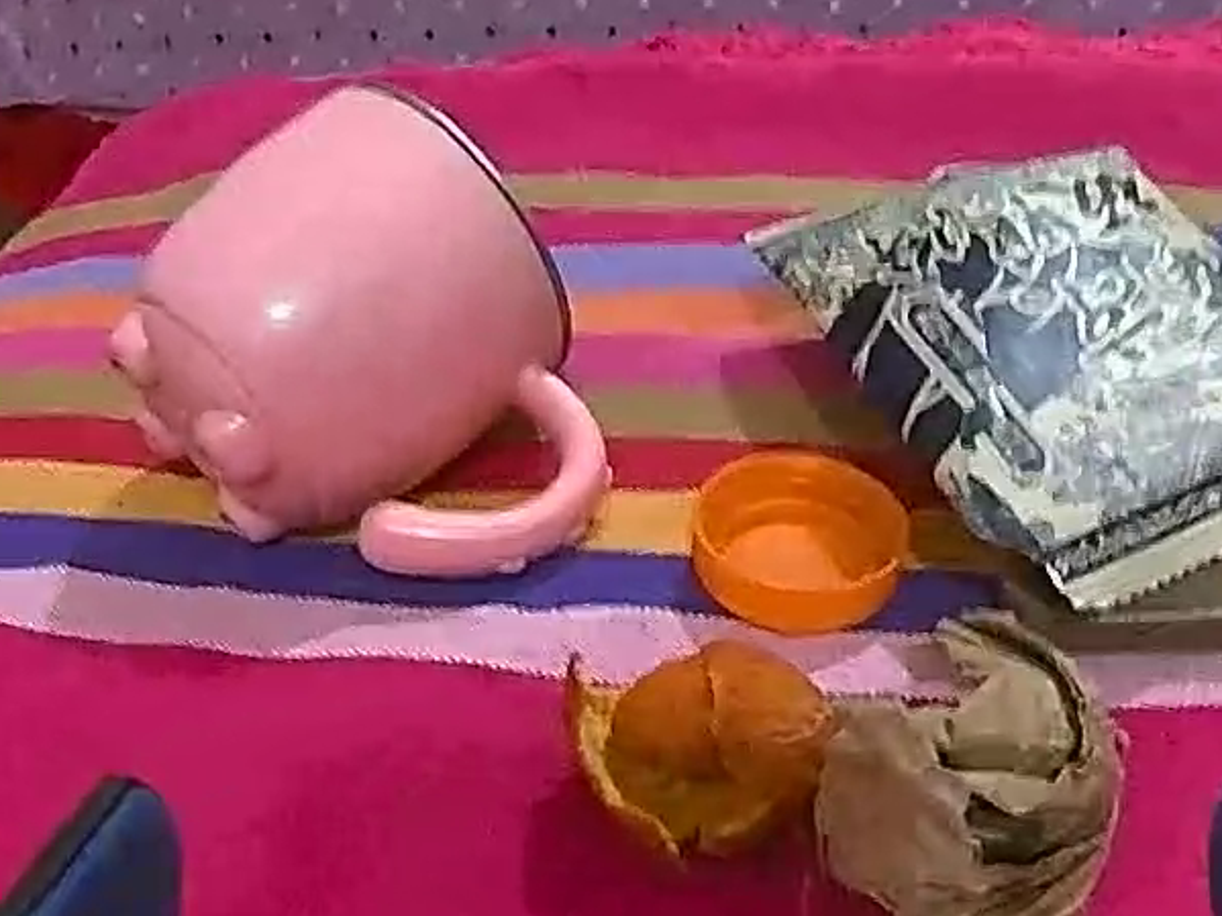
A case fits the orange lid snugly. Would there be room to spare if the pink mug were put in it instead?
Answer:
no
Comparing the orange lid with the patterned booklet, is it an error to call the orange lid the larger one?
Answer:
yes
If you stuck a marker halfway between the patterned booklet and the orange lid, which side of the marker would the orange lid be on, left or right?
Answer:
left
Listing them left to right as the camera sees them, which should I name first, the pink mug or the patterned booklet?
Answer:
the pink mug
A crop window starts centred on the image; to bring it closer to the pink mug, should it slide left or right?
Answer:
left
